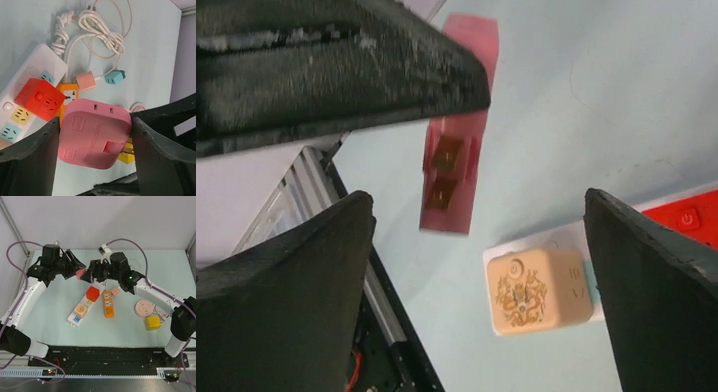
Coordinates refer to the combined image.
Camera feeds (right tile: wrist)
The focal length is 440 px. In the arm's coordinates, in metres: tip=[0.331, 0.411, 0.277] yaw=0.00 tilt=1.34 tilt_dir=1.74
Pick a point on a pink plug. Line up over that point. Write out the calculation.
Pink plug: pixel (457, 138)
Spot straight below the gripper: (478, 198)
Error right in the image ≈ 0.017 m (as if seen from straight overhead; perspective puts the point's pixel left of the landing spot)
Error up in the image ≈ 0.007 m
Image right, in the arm's axes = (cos(yaw), sin(yaw)) = (cos(0.00), sin(0.00)) = (1.000, 0.000)
Image up, in the arm's axes = (-sin(yaw), cos(yaw)) = (0.000, 1.000)
Move = error right * image right + error up * image up = 0.017 * (1.000, 0.000) + 0.007 * (0.000, 1.000) = (0.017, 0.007) m
Goal = tip + move = (0.331, 0.411) + (0.017, 0.007) = (0.348, 0.418) m
Length of the move = sqrt(0.017^2 + 0.007^2) = 0.018 m
Already lined up (within 0.02 m)? 0.018 < 0.02, so yes
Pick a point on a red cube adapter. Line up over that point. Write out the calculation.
Red cube adapter: pixel (707, 218)
Spot straight below the gripper: (478, 198)
Error right in the image ≈ 0.041 m
Error up in the image ≈ 0.019 m (as if seen from straight overhead; perspective puts the point's pixel below the landing spot)
Image right, in the arm's axes = (cos(yaw), sin(yaw)) = (cos(0.00), sin(0.00)) = (1.000, 0.000)
Image up, in the arm's axes = (-sin(yaw), cos(yaw)) = (0.000, 1.000)
Move = error right * image right + error up * image up = 0.041 * (1.000, 0.000) + 0.019 * (0.000, 1.000) = (0.041, 0.019) m
Goal = tip + move = (0.331, 0.411) + (0.041, 0.019) = (0.372, 0.430) m
Length of the move = sqrt(0.041^2 + 0.019^2) = 0.045 m
Already lined up (within 0.02 m)? 0.045 >= 0.02, so no
